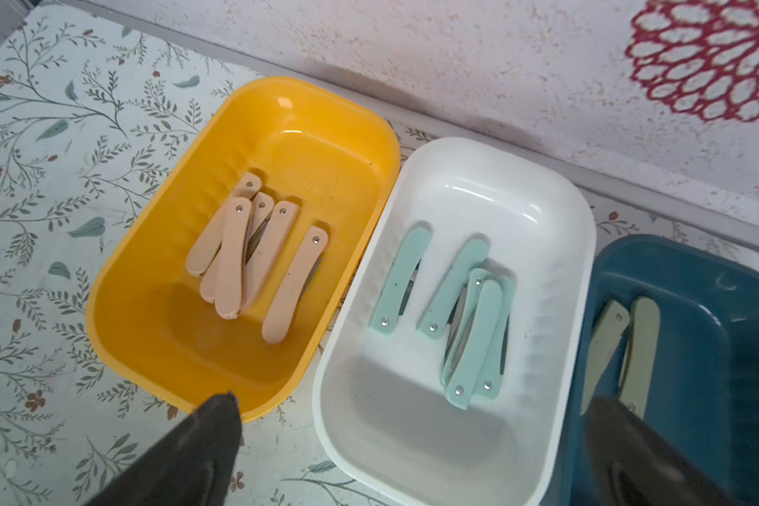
In a selfie-style mirrored version of this photo, is the dark blue plastic bin located at (731, 406) on the left side?

yes

Suppose the dark blue plastic bin located at (731, 406) moved straight down the image without any sideways drift. Would it end up in the left half of the frame?

no

